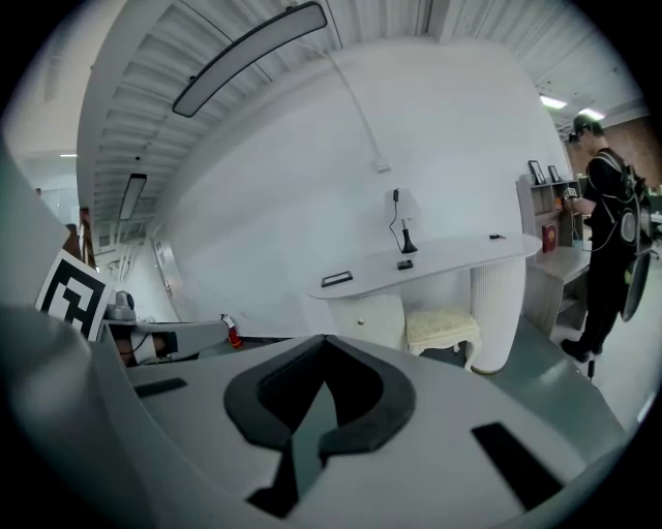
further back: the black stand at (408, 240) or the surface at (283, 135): The surface at (283, 135)
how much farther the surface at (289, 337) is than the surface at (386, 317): 850 mm
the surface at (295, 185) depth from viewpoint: 1135 mm
